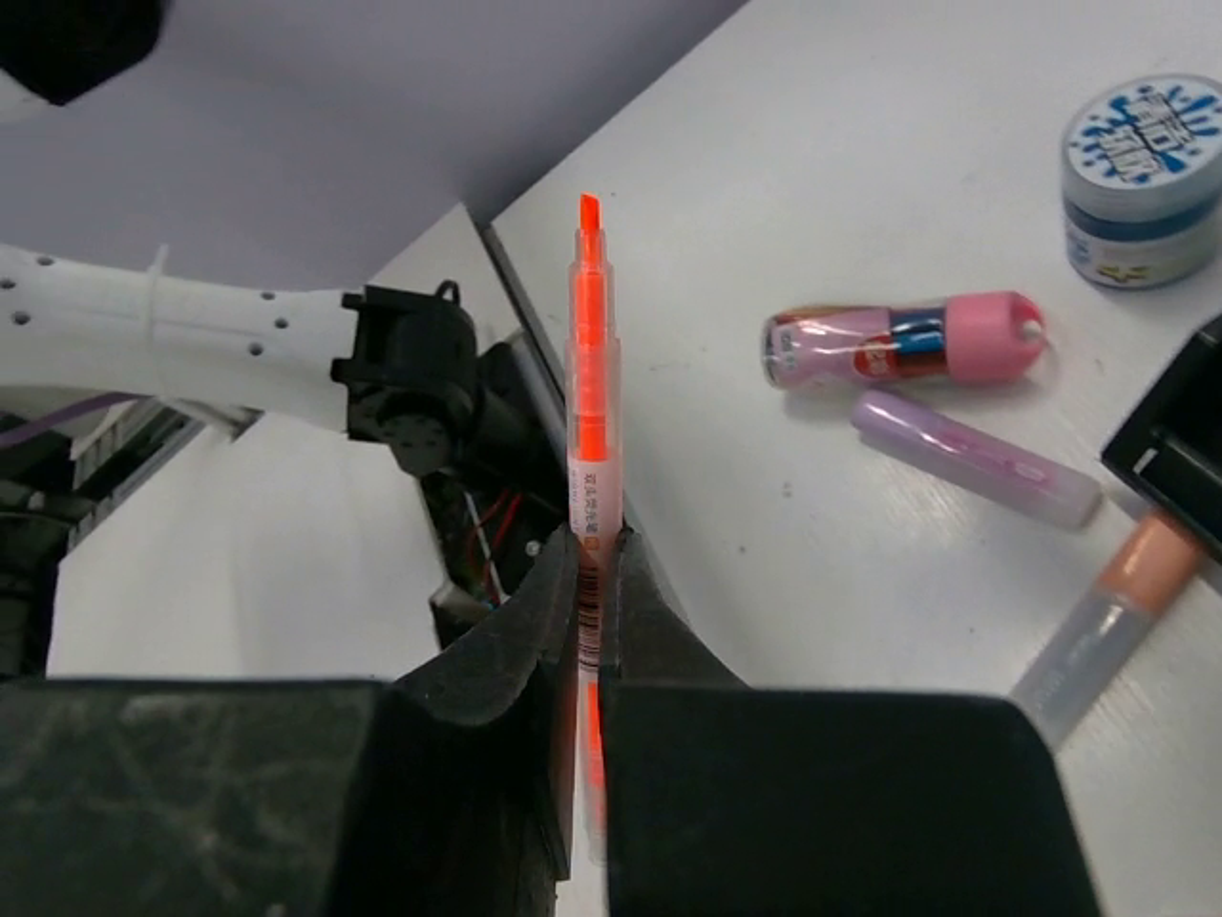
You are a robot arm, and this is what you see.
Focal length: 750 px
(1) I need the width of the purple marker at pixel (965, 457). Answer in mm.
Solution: A grasp on the purple marker at pixel (965, 457) requires a jaw opening of about 26 millimeters.
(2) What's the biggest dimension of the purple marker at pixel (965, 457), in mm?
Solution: The longest visible dimension of the purple marker at pixel (965, 457) is 116 millimeters.
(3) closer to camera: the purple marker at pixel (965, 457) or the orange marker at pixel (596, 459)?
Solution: Between the orange marker at pixel (596, 459) and the purple marker at pixel (965, 457), the nearer to the camera turns out to be the orange marker.
